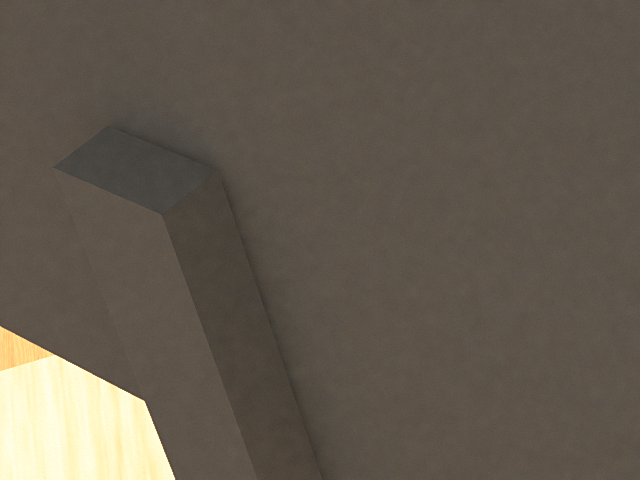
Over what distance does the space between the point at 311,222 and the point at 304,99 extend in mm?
54

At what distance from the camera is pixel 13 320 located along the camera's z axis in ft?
3.05

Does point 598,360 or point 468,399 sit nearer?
point 598,360

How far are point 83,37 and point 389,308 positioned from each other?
5.34 inches

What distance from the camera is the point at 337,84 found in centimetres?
64.7

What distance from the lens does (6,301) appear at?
922mm

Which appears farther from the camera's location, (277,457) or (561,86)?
(277,457)

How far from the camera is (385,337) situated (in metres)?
0.71

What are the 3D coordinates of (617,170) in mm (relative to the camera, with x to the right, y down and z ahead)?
(75, -18, 577)

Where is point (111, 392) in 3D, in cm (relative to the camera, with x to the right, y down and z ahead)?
(-10.1, 7.4, 110.1)

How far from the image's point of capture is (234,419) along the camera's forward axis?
0.77m

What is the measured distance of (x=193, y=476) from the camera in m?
0.82

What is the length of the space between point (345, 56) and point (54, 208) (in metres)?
0.23

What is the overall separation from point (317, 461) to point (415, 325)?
0.12 meters

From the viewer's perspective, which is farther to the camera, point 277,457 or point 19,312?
point 19,312

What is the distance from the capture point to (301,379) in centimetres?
77.5

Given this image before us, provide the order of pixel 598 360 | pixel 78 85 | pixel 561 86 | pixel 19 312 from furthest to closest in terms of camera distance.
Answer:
pixel 19 312 → pixel 78 85 → pixel 598 360 → pixel 561 86

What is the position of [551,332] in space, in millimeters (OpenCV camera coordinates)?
(65, 26, 645)

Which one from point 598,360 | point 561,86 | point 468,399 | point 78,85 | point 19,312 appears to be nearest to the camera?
point 561,86

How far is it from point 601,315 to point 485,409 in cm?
8.6

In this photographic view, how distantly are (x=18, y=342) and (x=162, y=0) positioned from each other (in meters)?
1.56

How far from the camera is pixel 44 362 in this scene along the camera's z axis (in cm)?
113.2

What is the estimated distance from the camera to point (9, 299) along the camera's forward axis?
918 millimetres
